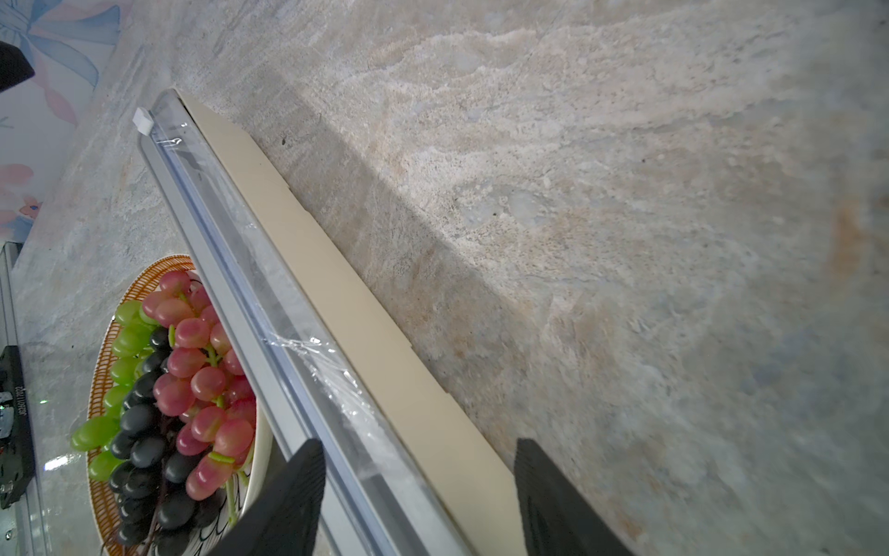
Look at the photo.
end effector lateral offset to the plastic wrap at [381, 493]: 1.5 centimetres left
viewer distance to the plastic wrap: 10.2 centimetres
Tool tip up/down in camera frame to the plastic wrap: Down
